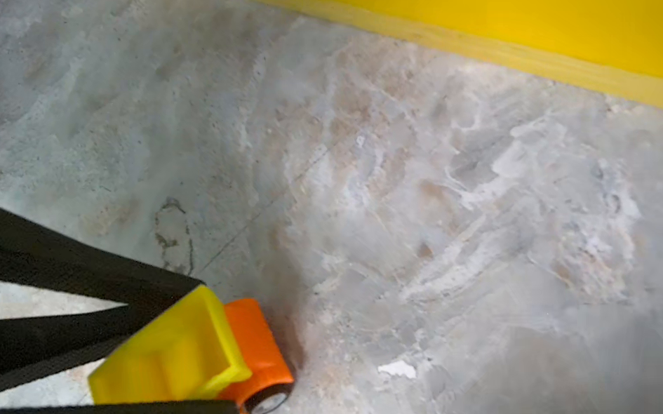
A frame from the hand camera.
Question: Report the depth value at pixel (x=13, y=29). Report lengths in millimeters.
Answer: 285 mm

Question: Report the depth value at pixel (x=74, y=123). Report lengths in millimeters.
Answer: 238 mm

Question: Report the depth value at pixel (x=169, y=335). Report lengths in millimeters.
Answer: 131 mm

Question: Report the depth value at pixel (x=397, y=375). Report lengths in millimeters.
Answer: 126 mm

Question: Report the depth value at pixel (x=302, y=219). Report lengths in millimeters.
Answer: 157 mm

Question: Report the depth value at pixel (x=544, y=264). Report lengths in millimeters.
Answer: 113 mm

